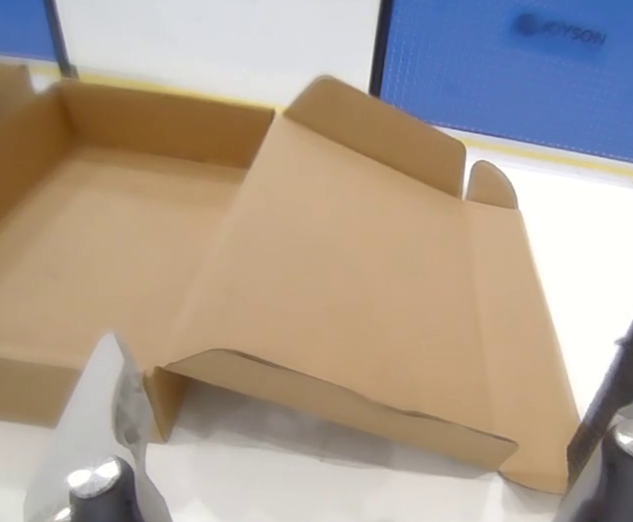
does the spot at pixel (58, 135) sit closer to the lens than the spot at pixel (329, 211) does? no
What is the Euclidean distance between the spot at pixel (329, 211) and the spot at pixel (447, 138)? around 17.1 cm
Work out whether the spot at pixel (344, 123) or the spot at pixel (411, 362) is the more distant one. the spot at pixel (344, 123)
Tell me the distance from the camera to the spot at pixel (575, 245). around 47.0 cm
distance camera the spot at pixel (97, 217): around 44.2 cm
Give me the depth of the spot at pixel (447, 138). around 48.2 cm
